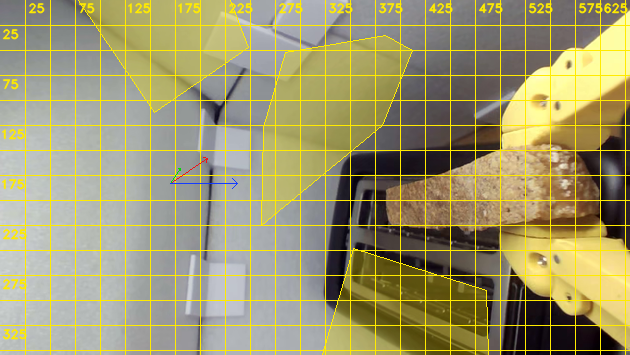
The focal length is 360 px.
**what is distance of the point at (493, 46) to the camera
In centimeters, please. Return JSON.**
{"value_cm": 45.9}

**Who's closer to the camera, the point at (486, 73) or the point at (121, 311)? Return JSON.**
{"value": "point at (121, 311)"}

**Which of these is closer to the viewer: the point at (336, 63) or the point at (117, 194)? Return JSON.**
{"value": "point at (117, 194)"}

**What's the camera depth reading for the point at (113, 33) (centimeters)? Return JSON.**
{"value_cm": 47.2}

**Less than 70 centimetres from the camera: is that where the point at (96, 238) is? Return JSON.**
{"value": true}

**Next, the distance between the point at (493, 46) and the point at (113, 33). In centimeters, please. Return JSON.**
{"value_cm": 47.9}

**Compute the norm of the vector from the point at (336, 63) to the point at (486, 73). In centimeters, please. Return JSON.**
{"value_cm": 20.7}

